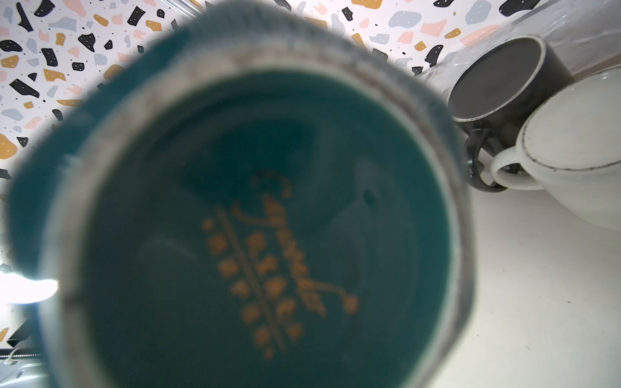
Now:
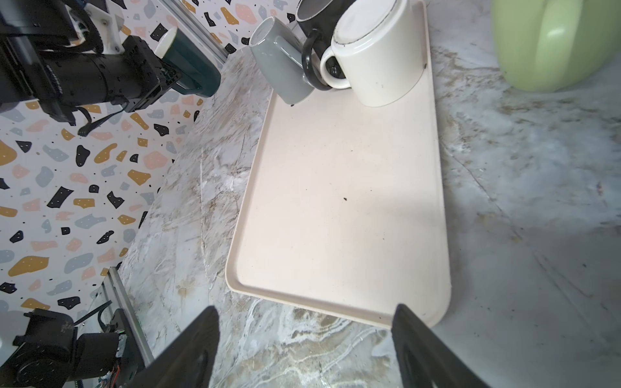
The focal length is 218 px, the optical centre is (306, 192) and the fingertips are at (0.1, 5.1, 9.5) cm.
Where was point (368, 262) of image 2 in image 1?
out of view
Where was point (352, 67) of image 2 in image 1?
[565, 193]
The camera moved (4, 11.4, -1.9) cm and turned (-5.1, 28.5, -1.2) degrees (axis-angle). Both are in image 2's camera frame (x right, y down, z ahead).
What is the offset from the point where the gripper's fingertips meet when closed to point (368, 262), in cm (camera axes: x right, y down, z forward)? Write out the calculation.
In image 1: out of view, so can't triangulate
Depth ≈ 20.8 cm
Right of the camera ≈ 6.0 cm
Down from the camera ≈ 6.2 cm
From the fingertips = (right, down, depth) − fingertips = (6.0, 6.2, 20.8) − (0.1, 5.1, 9.5) = (5.9, 1.1, 11.3) cm
Would closing now pinch that exact spot? no
